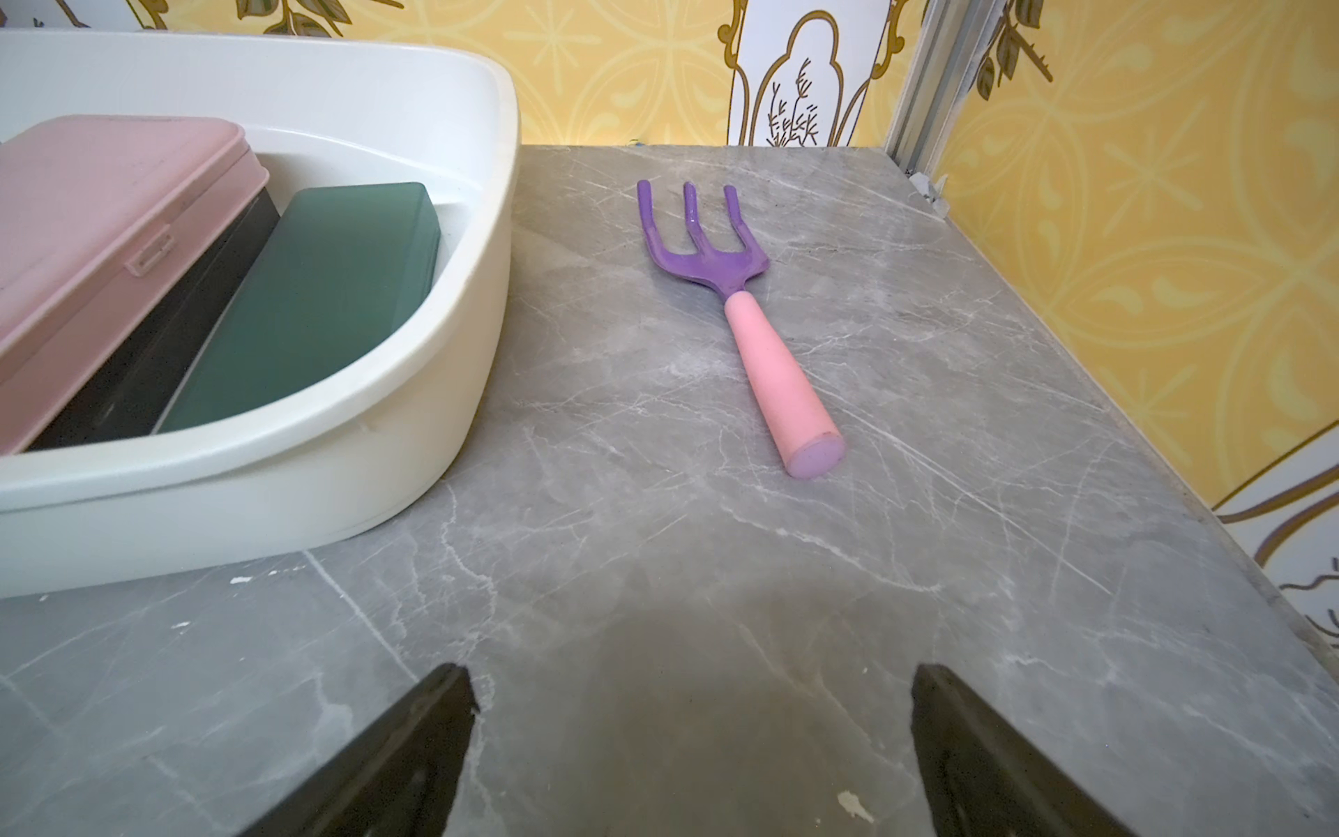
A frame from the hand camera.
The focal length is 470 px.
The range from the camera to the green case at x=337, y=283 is 21.7 cm.
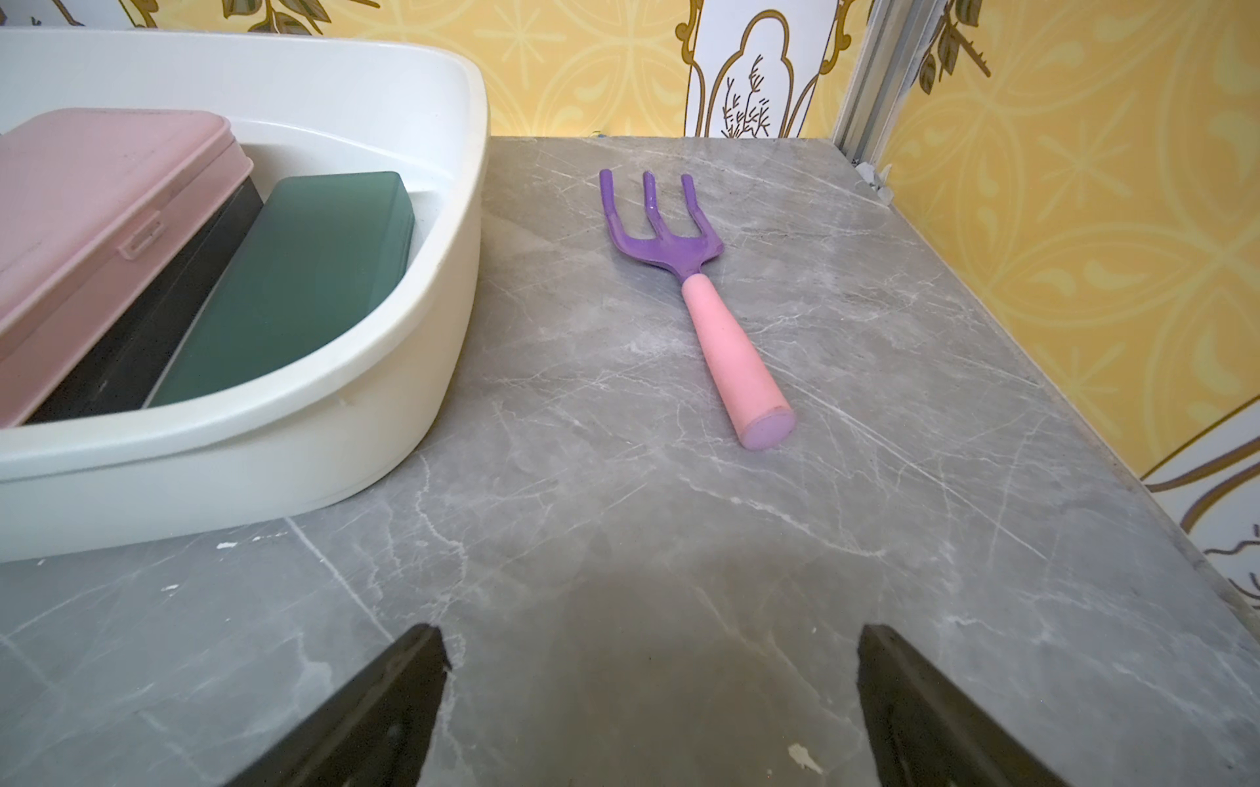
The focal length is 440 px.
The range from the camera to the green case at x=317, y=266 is 21.7 cm.
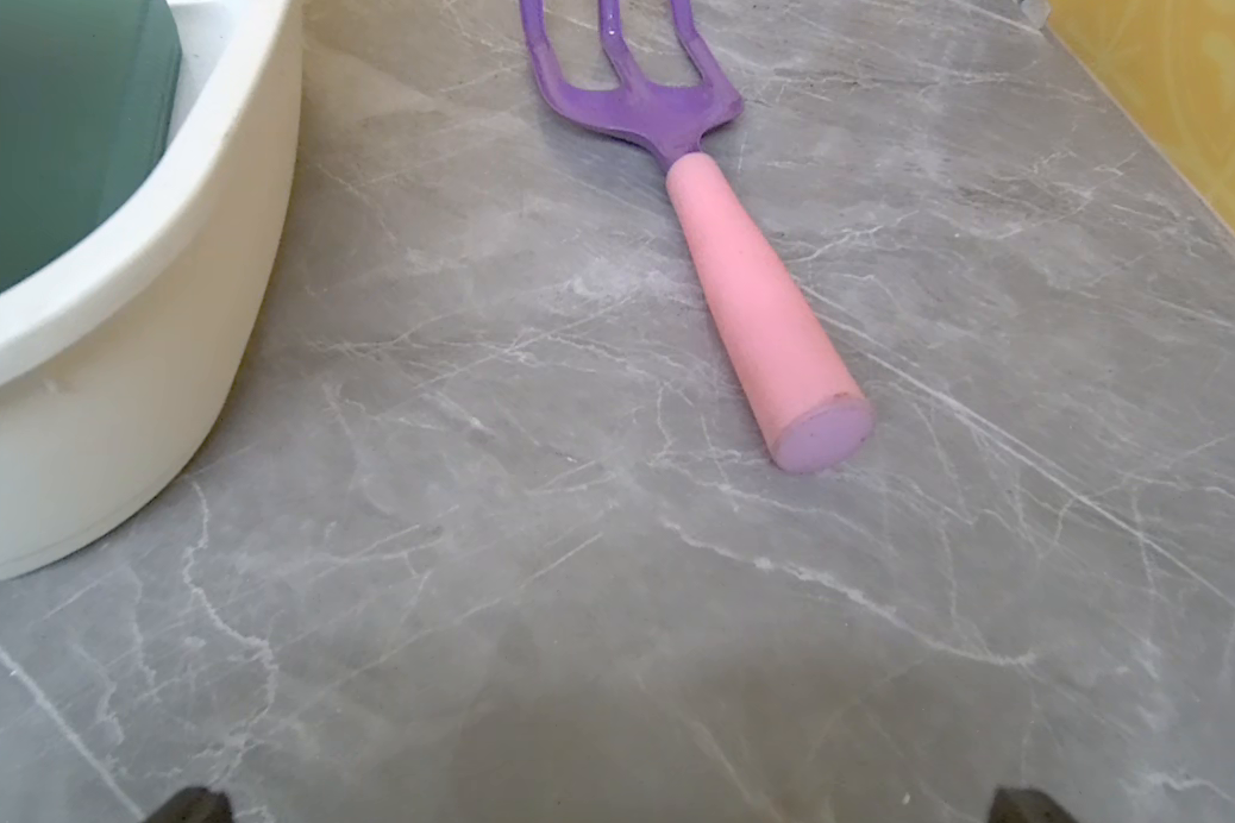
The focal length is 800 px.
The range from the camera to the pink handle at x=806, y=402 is 19.1 cm.
